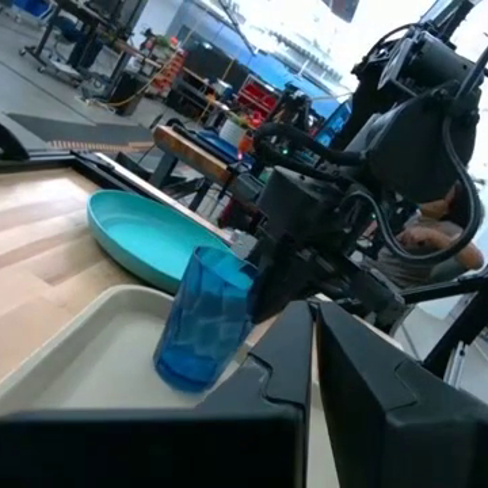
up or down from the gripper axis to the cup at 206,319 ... down
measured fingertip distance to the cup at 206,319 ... 26 centimetres
